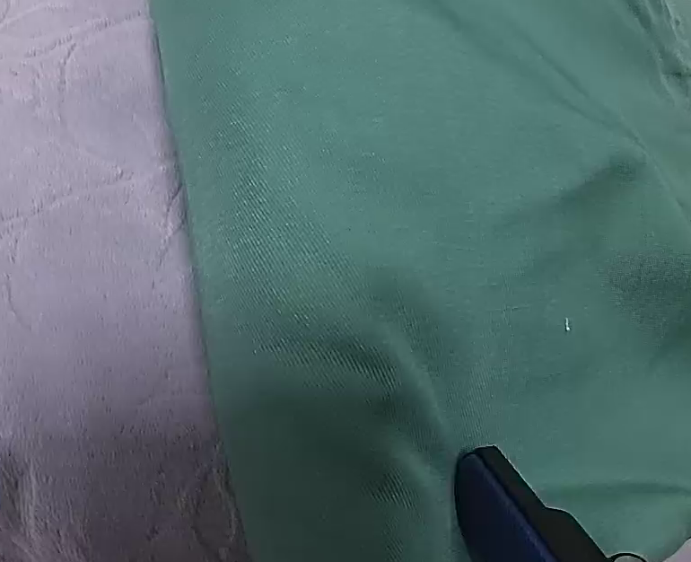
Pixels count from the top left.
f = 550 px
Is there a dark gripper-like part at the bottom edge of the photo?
Yes, there is.
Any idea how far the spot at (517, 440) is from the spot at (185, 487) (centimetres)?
~8.1 cm
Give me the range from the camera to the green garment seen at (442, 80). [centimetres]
~14.4 cm
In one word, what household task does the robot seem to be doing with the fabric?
Folding
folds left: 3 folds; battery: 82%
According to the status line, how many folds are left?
There are 3 folds left.
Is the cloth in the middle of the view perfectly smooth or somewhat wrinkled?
It is somewhat wrinkled, with soft creases.
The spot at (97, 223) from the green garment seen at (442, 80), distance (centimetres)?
~9.7 cm
